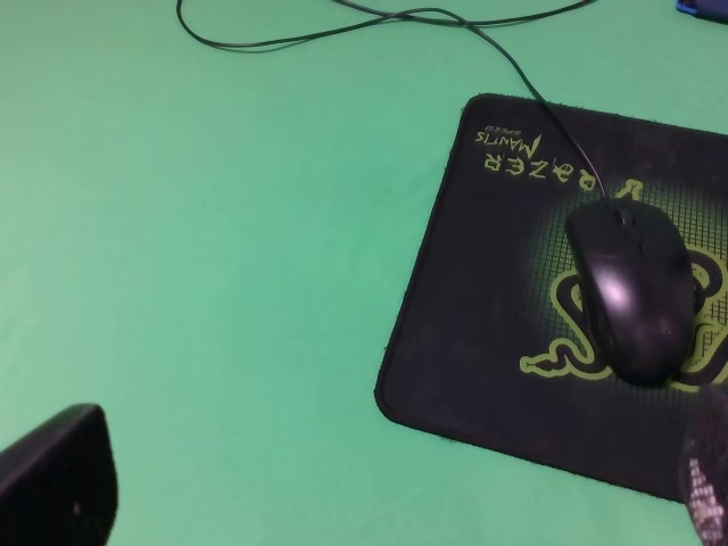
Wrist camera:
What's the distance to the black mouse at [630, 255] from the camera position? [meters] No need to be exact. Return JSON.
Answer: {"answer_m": 0.37}
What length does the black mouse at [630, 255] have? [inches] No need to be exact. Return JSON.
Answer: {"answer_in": 4}
